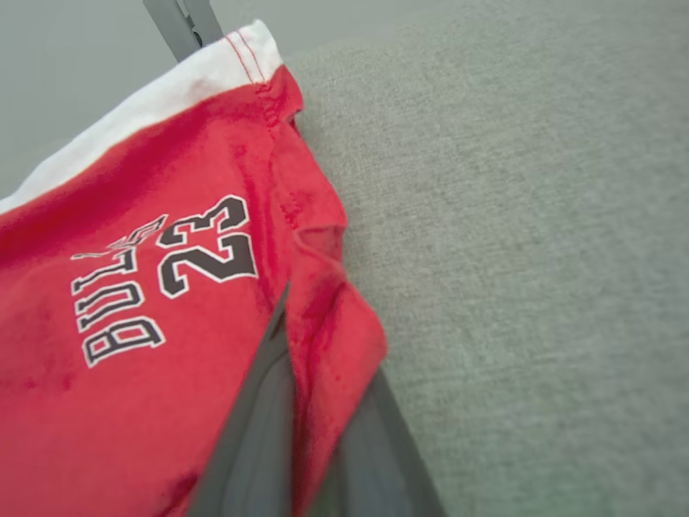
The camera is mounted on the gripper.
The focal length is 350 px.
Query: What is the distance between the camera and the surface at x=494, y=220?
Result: 11.2 centimetres
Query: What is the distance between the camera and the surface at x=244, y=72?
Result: 14.2 centimetres
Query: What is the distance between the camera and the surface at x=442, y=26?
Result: 19.4 centimetres
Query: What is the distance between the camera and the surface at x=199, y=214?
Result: 11.7 centimetres
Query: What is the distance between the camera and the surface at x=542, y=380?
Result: 8.6 centimetres
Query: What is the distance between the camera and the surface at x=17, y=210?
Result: 11.9 centimetres
